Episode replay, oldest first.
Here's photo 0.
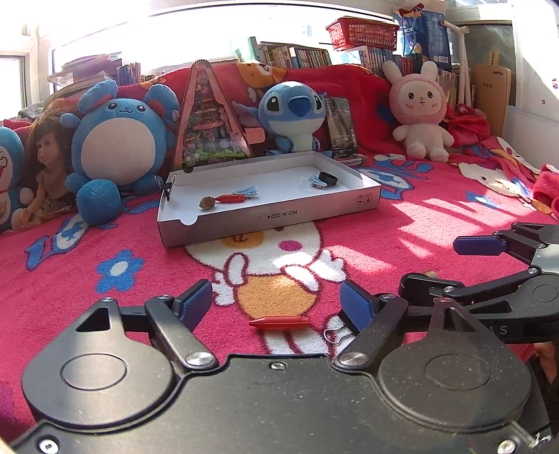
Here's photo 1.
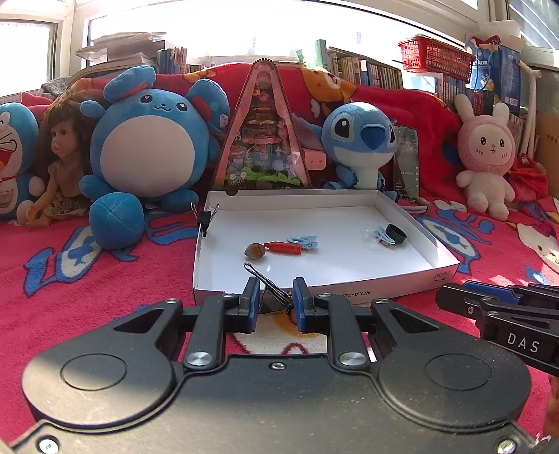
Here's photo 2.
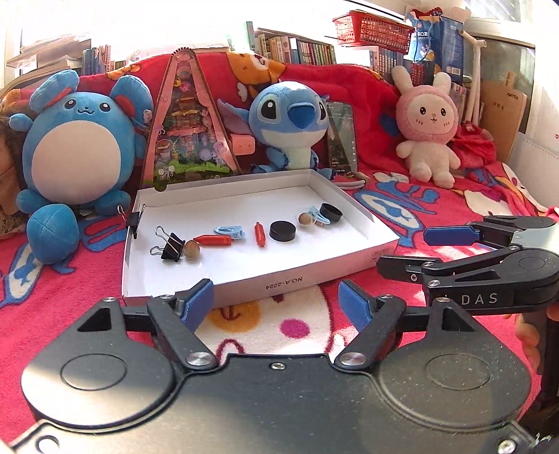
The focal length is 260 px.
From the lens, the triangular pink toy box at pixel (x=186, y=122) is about 37.5 cm away.
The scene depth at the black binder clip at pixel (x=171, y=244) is 28.2 cm.
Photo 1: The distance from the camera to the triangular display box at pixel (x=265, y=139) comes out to 41.5 cm.
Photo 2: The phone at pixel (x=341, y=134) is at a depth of 54.2 cm.
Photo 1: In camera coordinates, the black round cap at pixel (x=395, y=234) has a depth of 34.7 cm.
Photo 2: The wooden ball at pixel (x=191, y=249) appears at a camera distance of 27.8 cm.
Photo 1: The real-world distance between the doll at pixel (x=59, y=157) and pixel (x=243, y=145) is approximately 34.3 cm.
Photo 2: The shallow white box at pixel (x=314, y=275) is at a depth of 25.5 cm.
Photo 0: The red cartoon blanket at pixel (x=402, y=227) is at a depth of 31.6 cm.
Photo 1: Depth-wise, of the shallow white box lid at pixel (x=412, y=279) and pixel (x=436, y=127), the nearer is the shallow white box lid at pixel (x=412, y=279).
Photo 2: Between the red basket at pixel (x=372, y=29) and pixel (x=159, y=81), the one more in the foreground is pixel (x=159, y=81).
